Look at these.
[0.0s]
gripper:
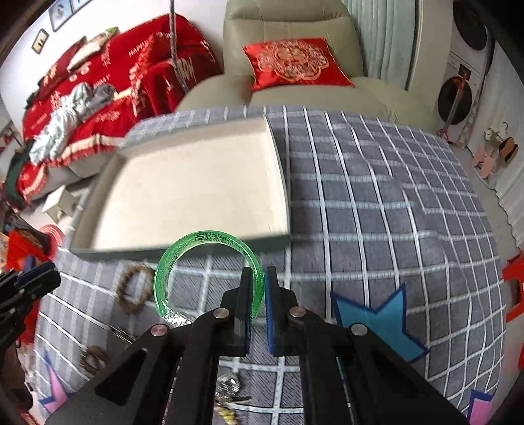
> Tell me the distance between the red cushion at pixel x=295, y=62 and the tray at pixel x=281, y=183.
Close to 75.0cm.
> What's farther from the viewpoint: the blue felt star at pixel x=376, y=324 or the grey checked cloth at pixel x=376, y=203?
Probably the grey checked cloth.
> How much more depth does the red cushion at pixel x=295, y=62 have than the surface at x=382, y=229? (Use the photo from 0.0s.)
The red cushion at pixel x=295, y=62 sits 41.7cm further back.
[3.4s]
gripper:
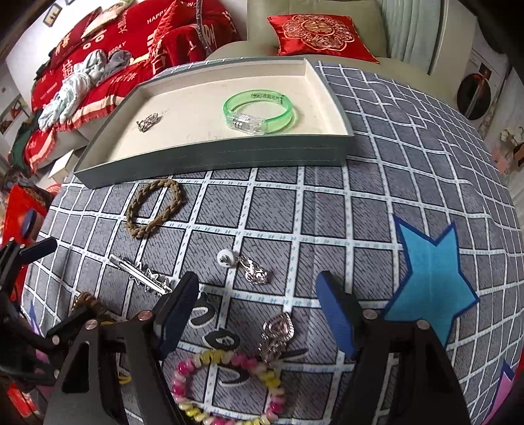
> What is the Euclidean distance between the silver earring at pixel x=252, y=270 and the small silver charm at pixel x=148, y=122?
I'd say 23.1cm.
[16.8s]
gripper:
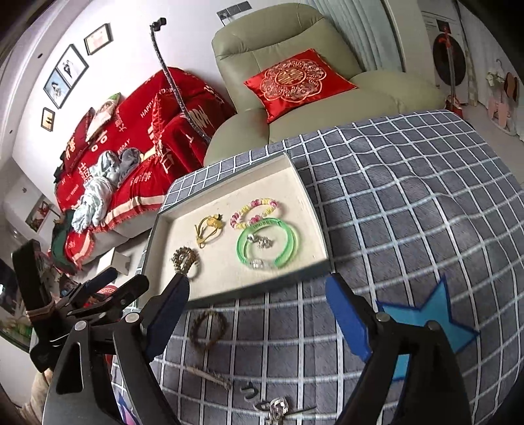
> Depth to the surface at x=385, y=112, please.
Roughly 47.5cm from the viewpoint.
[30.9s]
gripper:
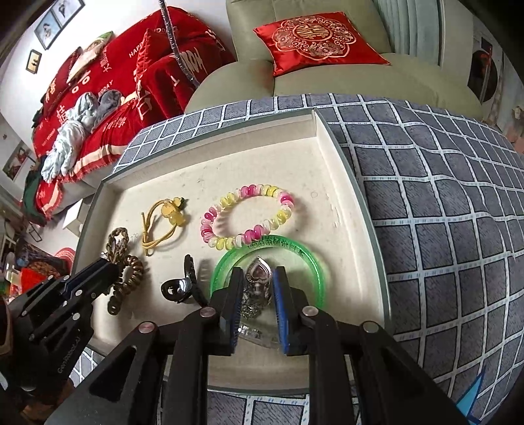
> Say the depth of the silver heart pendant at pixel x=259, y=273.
About 13.2cm.
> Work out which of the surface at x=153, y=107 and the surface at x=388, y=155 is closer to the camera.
Looks like the surface at x=388, y=155.
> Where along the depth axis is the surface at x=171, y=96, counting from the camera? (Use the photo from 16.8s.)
Its depth is about 89.3cm.
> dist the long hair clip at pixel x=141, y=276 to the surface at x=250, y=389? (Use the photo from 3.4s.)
Around 10.8cm.
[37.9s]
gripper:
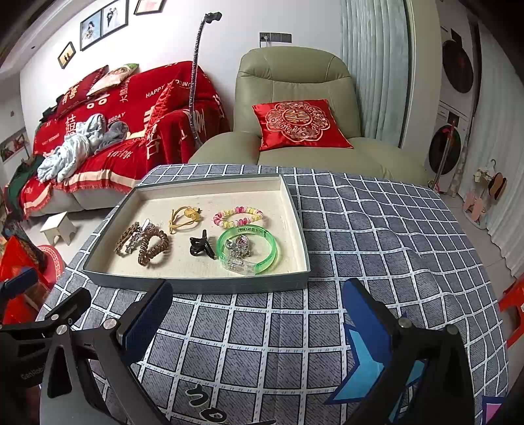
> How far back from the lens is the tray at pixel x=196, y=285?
Roughly 19.7cm from the viewpoint.
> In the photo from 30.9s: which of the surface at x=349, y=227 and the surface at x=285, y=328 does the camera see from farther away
The surface at x=349, y=227 is more distant.
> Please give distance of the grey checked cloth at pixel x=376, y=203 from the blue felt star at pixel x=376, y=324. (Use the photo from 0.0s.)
I get 14.3cm.
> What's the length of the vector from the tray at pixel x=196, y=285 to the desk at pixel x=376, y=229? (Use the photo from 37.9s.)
Somewhere around 26.8cm.
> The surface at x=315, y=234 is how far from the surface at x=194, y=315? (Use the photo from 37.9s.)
19.3cm or so.
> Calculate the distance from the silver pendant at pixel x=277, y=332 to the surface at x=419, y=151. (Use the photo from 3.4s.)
23.9cm or so.
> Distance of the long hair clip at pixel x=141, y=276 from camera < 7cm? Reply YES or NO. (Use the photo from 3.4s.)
NO.
